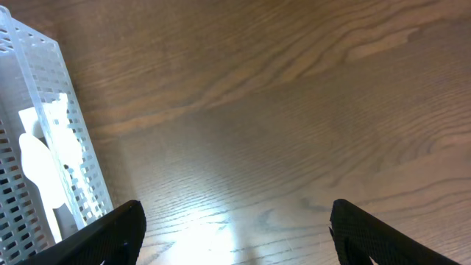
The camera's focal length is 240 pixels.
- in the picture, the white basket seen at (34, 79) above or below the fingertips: above
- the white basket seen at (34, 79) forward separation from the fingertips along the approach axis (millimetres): 198
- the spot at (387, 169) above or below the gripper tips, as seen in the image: above
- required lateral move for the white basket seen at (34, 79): left
